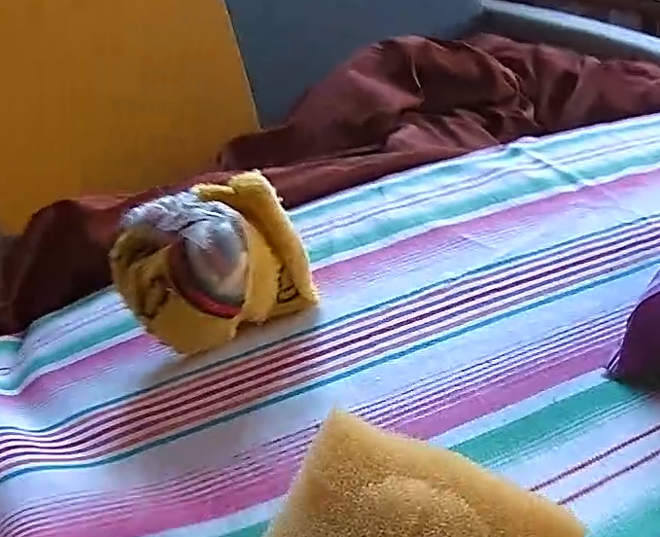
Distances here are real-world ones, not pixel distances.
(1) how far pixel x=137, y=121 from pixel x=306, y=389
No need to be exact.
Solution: 25 in.
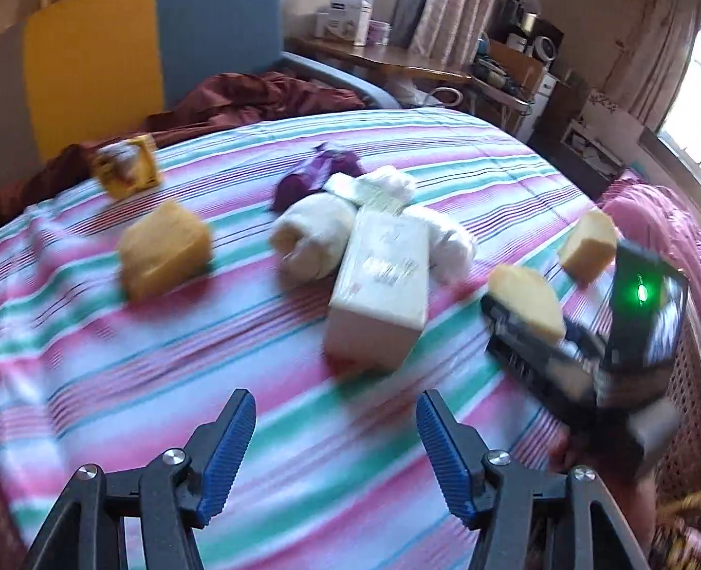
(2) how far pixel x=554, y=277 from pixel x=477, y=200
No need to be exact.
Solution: 5 in.
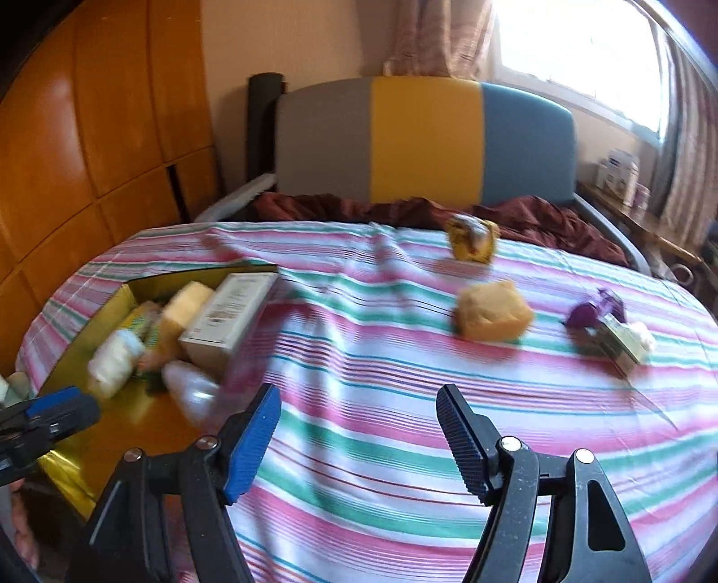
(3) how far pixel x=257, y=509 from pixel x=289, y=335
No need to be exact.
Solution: 6 in.
